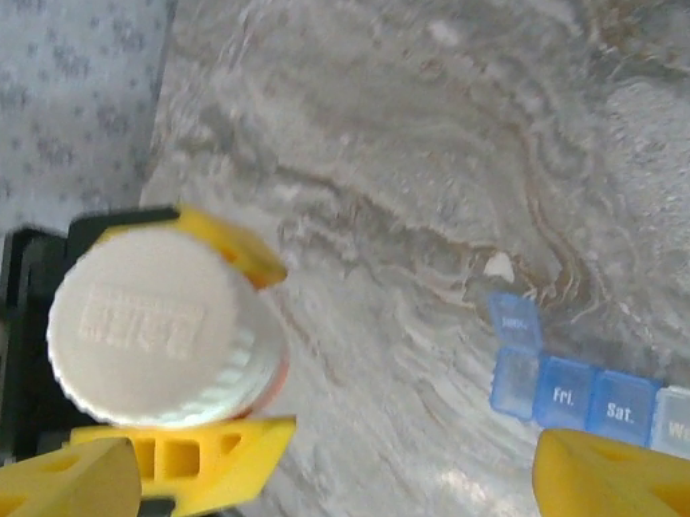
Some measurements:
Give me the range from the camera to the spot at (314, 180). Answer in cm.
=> 46.9 cm.
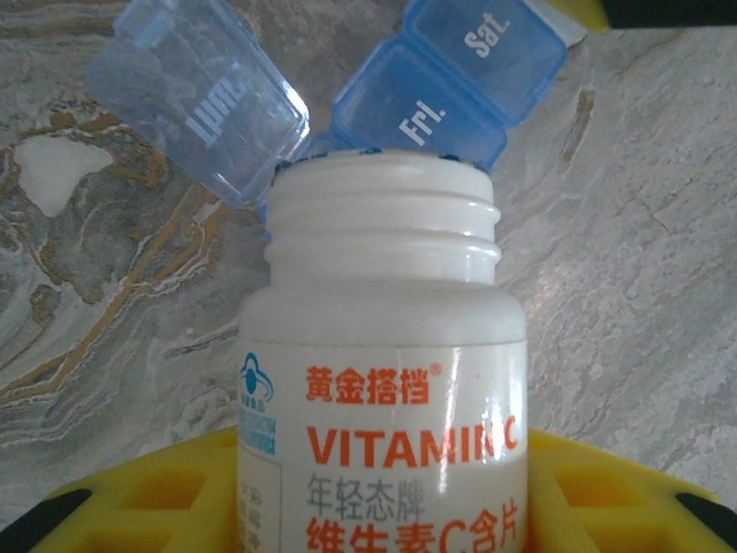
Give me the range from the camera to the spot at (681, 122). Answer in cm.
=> 15.1 cm.
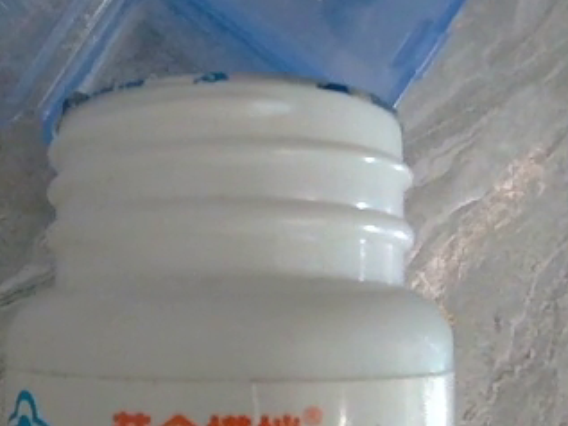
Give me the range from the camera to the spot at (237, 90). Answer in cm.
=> 6.2 cm.
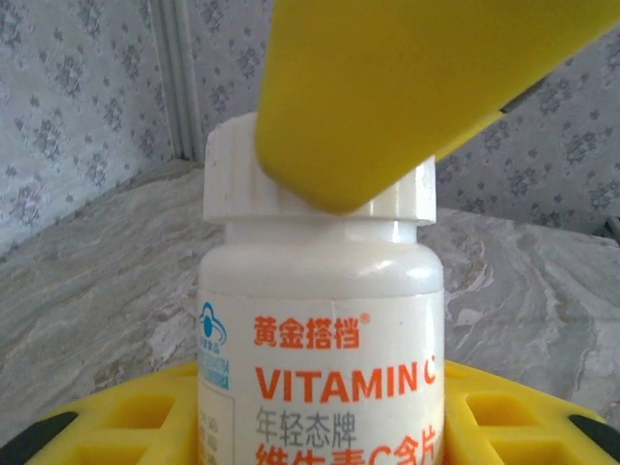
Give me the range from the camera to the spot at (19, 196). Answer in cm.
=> 45.0 cm.
